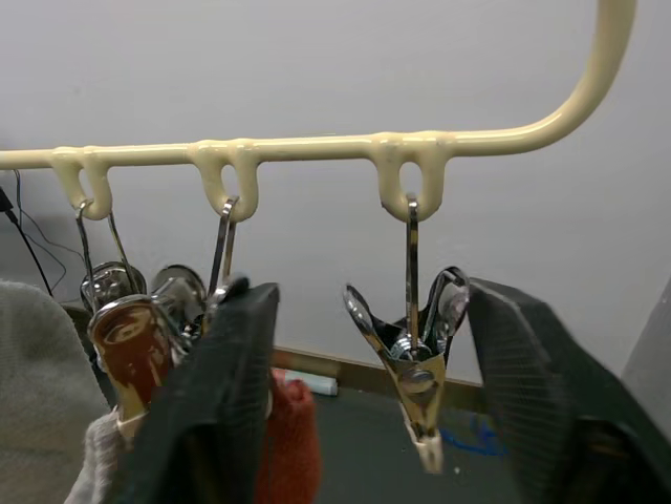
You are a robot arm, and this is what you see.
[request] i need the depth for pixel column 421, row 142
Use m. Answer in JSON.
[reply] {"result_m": 0.098}
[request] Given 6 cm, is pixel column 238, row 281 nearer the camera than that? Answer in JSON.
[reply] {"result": false}
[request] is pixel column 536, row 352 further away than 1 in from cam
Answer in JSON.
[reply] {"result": true}
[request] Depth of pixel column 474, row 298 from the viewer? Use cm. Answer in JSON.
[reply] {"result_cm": 9.5}
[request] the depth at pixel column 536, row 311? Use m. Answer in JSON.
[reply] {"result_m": 0.079}
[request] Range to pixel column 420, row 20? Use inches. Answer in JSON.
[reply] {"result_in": 27.2}
